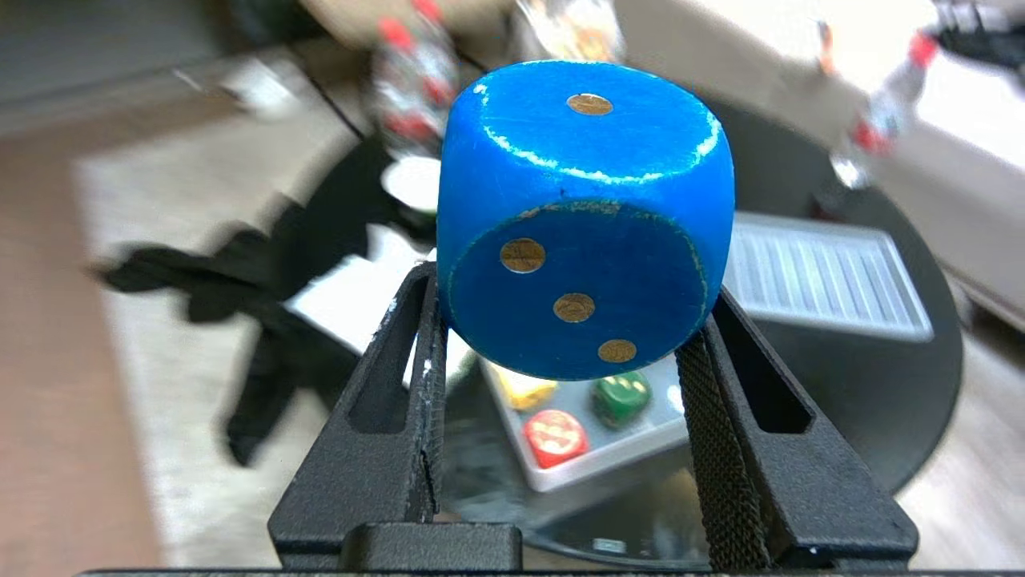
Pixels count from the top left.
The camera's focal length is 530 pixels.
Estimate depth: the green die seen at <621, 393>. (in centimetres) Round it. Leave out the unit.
53
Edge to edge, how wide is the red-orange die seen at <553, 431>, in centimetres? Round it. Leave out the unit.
5
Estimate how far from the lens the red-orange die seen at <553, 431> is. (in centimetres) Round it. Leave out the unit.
50
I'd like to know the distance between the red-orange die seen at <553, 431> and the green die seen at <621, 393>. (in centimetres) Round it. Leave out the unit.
8
